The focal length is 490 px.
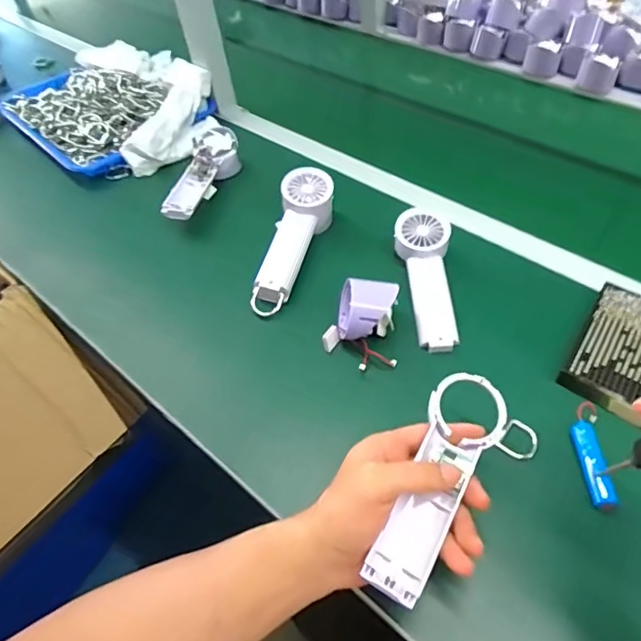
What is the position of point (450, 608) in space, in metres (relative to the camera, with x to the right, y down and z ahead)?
(0.106, 0.227, 0.408)

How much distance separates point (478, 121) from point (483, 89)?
7.7cm

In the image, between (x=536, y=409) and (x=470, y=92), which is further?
(x=470, y=92)

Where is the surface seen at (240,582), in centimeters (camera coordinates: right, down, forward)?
(-5.2, 17.5, 35.9)

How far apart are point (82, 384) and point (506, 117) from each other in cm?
98.7

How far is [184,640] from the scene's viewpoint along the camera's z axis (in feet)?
1.19

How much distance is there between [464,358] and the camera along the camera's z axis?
50.2 centimetres

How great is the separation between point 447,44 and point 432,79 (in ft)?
0.39

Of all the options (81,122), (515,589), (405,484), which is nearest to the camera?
(405,484)

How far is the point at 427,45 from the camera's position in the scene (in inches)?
39.38

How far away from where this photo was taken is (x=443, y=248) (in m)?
0.56

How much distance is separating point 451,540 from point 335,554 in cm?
8.1

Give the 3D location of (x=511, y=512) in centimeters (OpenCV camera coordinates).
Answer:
(16.7, 16.4, 42.8)

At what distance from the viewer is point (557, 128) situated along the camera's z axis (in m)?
1.00

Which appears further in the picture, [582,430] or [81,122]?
[81,122]

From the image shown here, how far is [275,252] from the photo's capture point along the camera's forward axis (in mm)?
577

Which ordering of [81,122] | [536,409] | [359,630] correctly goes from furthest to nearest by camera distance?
1. [81,122]
2. [359,630]
3. [536,409]

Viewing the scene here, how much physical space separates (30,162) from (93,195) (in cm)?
13.2

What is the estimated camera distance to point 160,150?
0.73 meters

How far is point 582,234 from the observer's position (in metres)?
1.12

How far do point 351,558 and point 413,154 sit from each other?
1053 mm

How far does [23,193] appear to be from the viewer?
0.79 m
